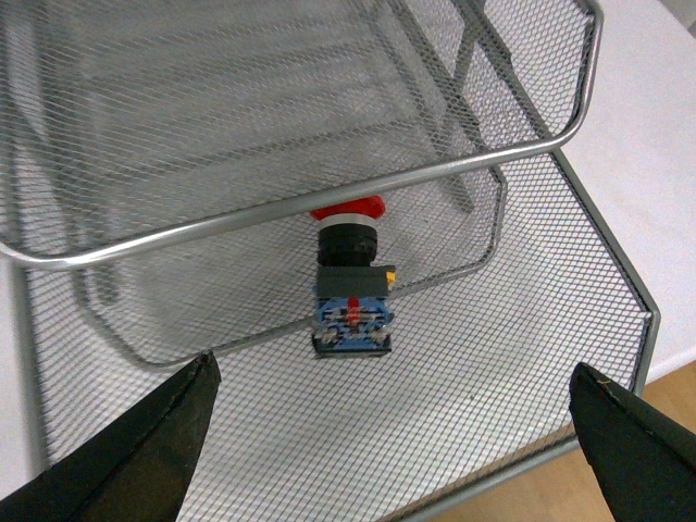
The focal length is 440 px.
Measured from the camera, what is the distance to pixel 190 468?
0.090 meters

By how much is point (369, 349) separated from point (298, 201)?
0.231 feet

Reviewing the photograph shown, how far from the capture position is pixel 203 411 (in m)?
0.095

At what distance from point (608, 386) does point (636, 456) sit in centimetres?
1.4

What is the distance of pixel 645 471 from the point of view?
78 mm

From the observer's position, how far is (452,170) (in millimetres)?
170

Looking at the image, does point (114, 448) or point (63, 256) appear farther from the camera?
point (63, 256)

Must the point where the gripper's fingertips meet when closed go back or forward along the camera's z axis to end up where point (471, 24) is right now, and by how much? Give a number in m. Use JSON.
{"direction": "forward", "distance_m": 0.114}

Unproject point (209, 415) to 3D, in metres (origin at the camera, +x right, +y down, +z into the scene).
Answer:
(-0.031, 0.034, 0.098)

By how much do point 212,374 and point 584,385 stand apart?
3.28 inches

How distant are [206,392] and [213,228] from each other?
6.5cm

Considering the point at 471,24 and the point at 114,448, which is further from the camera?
the point at 471,24

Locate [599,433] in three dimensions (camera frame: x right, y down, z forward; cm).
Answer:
(5.2, 3.4, 8.9)

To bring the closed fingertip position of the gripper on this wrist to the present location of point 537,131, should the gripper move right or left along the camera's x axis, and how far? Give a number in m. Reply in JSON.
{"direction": "right", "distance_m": 0.073}

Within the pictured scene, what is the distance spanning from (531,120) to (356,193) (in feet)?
0.287

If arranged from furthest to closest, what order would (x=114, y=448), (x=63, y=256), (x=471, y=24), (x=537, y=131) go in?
(x=471, y=24), (x=537, y=131), (x=63, y=256), (x=114, y=448)

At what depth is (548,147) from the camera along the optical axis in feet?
0.558

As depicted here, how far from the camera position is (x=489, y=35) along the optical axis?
0.209m

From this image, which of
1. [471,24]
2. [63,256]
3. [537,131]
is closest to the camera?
[63,256]

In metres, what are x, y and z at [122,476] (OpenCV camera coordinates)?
(-0.035, 0.032, 0.067)

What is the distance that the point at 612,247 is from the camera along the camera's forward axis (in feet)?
0.604

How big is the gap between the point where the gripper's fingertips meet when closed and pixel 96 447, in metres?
0.060

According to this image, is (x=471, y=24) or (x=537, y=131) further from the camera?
(x=471, y=24)

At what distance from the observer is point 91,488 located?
0.062m

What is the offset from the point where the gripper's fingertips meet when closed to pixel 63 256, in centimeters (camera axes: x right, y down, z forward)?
(-9.4, -2.5, 2.8)

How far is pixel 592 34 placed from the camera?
0.171 meters
